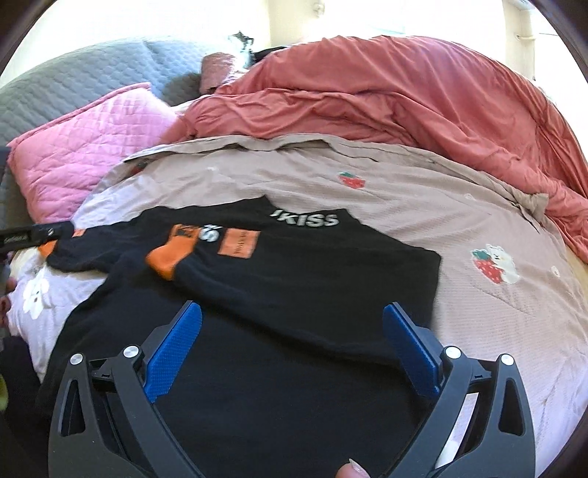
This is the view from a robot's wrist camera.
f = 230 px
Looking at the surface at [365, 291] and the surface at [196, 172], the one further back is the surface at [196, 172].
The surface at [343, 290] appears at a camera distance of 0.232 m.
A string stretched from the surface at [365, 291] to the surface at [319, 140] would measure 0.403 m.
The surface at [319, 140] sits 0.501 m from the camera.
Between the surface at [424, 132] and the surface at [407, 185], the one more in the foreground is the surface at [407, 185].
